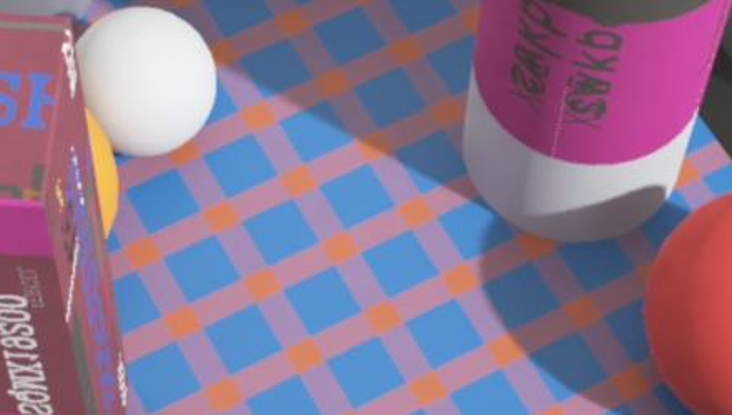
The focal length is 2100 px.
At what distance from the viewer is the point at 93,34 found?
550mm

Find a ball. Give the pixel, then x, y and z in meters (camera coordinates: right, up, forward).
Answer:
(146, 80), at (-0.056, 0.033, 0.541)

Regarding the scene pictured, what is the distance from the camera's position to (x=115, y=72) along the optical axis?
54.2cm

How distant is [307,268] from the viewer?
557 mm

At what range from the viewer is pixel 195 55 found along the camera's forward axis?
550 mm

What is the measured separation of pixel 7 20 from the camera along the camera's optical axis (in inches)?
15.50
